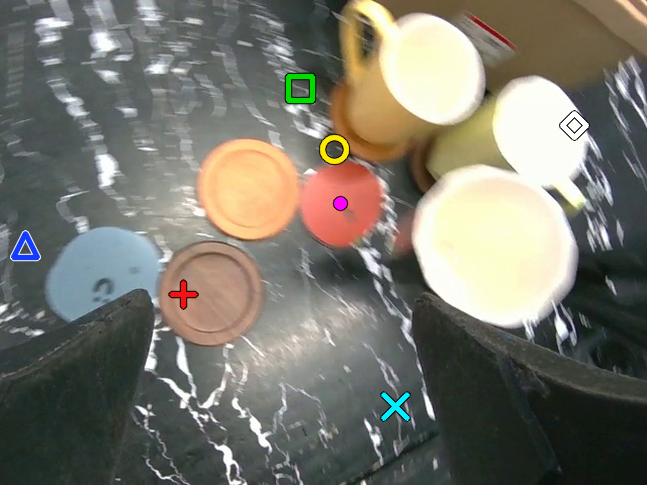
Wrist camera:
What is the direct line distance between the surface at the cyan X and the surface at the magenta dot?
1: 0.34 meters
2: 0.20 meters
2
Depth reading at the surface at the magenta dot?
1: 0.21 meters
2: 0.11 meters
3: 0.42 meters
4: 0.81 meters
3
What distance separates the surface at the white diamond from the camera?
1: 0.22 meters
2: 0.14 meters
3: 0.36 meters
3
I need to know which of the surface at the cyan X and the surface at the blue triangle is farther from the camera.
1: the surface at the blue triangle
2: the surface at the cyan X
2
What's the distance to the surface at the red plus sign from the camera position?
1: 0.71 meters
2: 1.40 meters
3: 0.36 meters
3
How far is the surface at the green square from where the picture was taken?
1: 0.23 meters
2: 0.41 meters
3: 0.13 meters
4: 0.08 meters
2
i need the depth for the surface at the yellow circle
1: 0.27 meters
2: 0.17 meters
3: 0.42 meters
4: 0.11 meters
3
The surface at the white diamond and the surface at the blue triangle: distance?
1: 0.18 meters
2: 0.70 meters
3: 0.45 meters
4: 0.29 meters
3
